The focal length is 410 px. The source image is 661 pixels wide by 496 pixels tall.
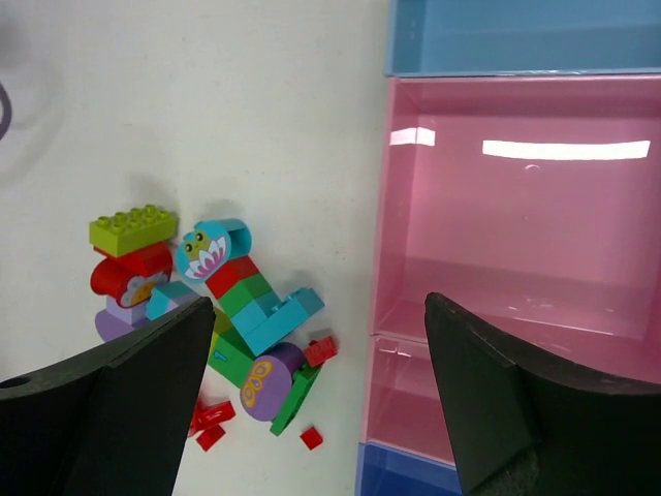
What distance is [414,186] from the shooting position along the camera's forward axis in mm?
296

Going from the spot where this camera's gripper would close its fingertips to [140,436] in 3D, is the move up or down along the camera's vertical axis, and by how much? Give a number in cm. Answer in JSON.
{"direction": "down", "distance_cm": 2.3}

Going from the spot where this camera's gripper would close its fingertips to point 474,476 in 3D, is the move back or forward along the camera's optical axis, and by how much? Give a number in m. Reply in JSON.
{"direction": "back", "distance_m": 0.051}

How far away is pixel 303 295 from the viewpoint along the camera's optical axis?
32.4 centimetres

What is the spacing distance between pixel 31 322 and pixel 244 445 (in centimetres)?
31.0

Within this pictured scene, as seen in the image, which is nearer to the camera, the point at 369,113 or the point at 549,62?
the point at 549,62

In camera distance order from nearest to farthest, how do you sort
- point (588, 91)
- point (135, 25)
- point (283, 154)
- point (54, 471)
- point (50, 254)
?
point (54, 471), point (588, 91), point (283, 154), point (135, 25), point (50, 254)

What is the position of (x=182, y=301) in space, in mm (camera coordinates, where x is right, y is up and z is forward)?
(-135, -45, 365)

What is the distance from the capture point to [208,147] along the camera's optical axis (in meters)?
0.359

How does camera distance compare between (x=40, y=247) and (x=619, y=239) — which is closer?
(x=619, y=239)

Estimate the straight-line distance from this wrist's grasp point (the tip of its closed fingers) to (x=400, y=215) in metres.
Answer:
0.141

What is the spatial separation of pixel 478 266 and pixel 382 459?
0.172 m

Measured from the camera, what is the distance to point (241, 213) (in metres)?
0.357

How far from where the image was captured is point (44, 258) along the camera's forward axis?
1.513 ft

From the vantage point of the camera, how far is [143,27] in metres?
0.364

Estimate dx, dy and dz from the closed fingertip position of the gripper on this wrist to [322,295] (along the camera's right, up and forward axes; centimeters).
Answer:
(-0.3, -1.7, 19.1)

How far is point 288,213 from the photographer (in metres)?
0.340

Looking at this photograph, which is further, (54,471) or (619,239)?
(619,239)

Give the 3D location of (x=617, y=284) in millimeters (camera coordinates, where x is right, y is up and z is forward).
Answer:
(183, -22, 259)

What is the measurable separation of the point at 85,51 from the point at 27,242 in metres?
0.229

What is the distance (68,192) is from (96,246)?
5.02 inches

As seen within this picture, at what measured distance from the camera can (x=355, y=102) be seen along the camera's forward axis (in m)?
0.306

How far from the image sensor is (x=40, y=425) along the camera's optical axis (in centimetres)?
6.2

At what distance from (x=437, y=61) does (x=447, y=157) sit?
6.5cm

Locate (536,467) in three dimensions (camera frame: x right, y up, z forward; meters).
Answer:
(0.035, -0.037, 0.069)

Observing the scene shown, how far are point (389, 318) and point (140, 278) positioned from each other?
8.88 inches

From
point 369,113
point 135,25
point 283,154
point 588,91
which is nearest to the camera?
point 588,91
